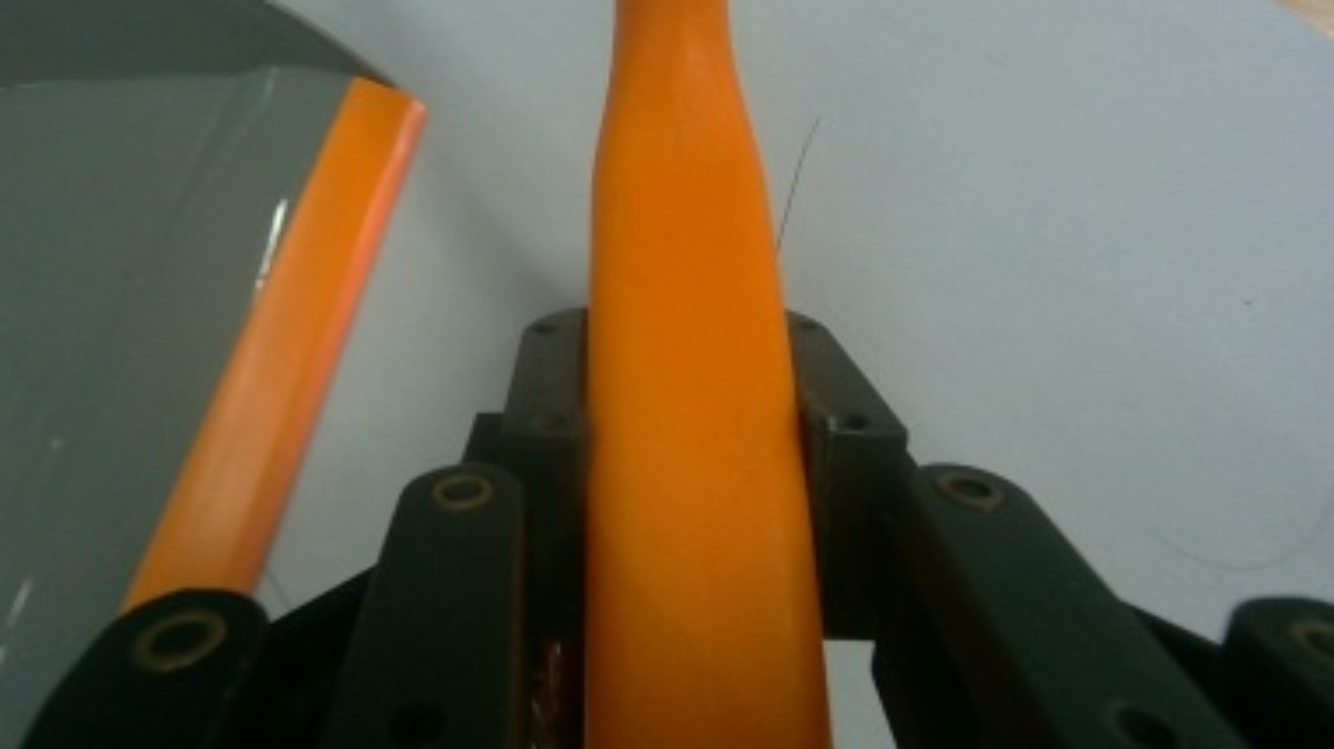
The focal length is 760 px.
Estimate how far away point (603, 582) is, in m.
0.075
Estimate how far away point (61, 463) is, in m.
0.135
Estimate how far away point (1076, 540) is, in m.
0.148
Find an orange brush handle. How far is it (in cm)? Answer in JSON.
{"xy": [702, 589], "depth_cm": 7.2}
